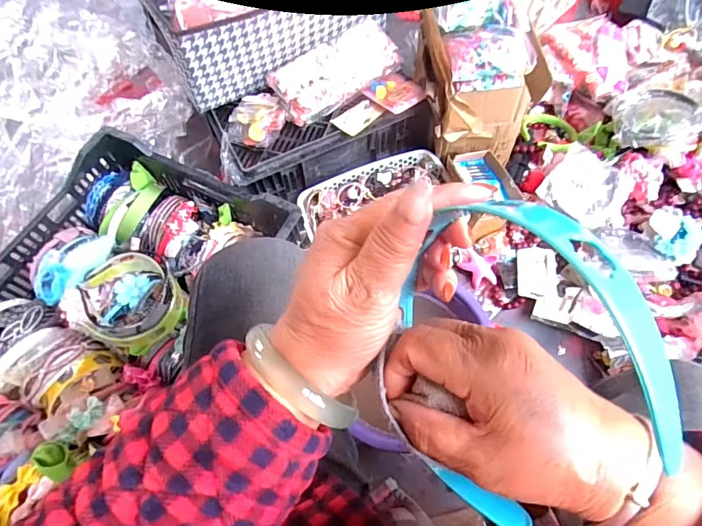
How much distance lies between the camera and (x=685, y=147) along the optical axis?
86.1 centimetres

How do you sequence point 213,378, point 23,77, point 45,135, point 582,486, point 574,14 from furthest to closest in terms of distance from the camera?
point 574,14, point 23,77, point 45,135, point 213,378, point 582,486

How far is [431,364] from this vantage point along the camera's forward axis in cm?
20.6

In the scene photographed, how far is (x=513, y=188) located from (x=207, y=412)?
0.760 metres

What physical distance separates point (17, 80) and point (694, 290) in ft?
4.864

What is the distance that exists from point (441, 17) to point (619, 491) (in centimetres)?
75.2

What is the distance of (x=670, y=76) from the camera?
102.6 centimetres

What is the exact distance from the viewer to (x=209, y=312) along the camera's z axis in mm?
362

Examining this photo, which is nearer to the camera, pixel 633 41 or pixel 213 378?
pixel 213 378

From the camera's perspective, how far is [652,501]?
18.2 cm

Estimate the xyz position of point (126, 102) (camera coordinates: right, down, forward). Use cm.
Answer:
(-53.9, -38.6, 106.7)

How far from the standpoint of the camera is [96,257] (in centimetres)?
72.5

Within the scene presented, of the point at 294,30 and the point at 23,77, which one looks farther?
the point at 23,77

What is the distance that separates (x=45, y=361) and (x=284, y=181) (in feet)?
1.575

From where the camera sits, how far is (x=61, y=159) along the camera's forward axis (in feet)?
3.107

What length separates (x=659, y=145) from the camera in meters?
0.866

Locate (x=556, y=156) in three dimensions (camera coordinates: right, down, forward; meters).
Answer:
(0.443, -0.230, 0.960)

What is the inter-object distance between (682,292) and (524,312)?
294 mm

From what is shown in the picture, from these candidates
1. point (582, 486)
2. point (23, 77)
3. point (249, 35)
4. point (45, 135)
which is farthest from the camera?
point (23, 77)

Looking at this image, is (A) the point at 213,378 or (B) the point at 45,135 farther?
(B) the point at 45,135

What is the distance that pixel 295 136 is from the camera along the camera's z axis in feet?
2.692

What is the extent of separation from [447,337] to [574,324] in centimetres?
67.4

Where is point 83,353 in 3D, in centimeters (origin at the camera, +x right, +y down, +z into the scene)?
(-40.3, 13.6, 67.1)
